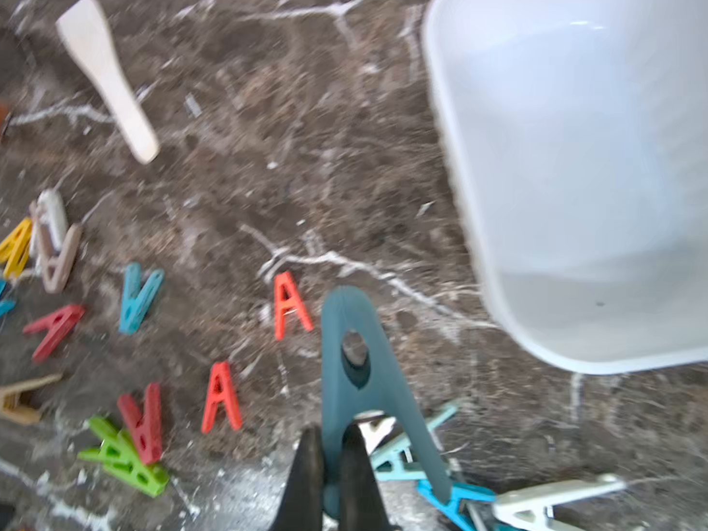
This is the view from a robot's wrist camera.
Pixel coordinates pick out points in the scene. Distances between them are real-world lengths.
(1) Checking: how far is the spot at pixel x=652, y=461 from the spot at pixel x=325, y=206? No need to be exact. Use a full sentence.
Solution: A straight line from the spot at pixel x=652, y=461 to the spot at pixel x=325, y=206 would be 28 centimetres long.
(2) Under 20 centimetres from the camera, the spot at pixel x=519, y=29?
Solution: No
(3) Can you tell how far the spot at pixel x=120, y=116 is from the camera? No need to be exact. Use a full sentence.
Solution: Measured from the camera, the spot at pixel x=120, y=116 is 30 centimetres away.
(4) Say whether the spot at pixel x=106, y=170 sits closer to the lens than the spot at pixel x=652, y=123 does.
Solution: No
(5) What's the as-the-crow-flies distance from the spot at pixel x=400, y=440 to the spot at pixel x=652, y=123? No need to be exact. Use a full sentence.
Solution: The estimated distance from the spot at pixel x=652, y=123 to the spot at pixel x=400, y=440 is 28 centimetres.
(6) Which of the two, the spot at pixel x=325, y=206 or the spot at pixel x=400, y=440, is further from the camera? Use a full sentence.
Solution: Of the spot at pixel x=325, y=206 and the spot at pixel x=400, y=440, the one sitting further away is the spot at pixel x=325, y=206.
